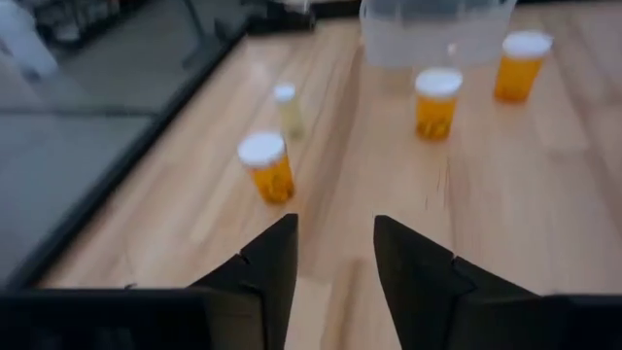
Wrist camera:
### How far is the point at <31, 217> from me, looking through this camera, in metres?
1.650m

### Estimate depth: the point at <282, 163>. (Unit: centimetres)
29.6cm

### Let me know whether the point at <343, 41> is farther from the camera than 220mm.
yep

